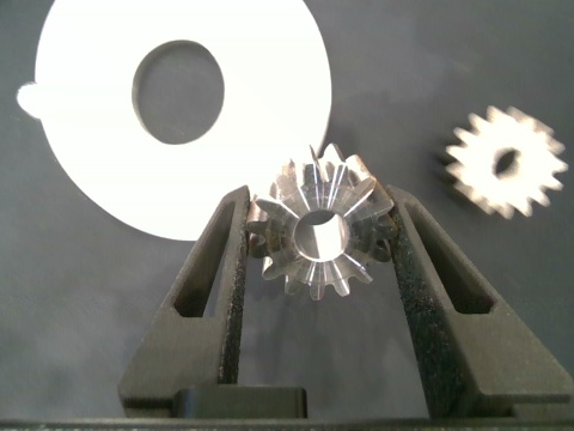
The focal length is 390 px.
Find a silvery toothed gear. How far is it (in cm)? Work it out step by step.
Pixel: (321, 226)
Opposite edges: (278, 276), (371, 176)
Size in the image = √((371 − 278)² + (276 − 176)²) = 137 px
Physical size ≈ 3.9 cm
Distance from the camera = focal length × physical size ÷ size in the image = 390 × 3.9 ÷ 137 = 11.1 cm
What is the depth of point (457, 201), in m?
0.190
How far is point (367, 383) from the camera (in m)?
0.208
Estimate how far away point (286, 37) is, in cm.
17.7
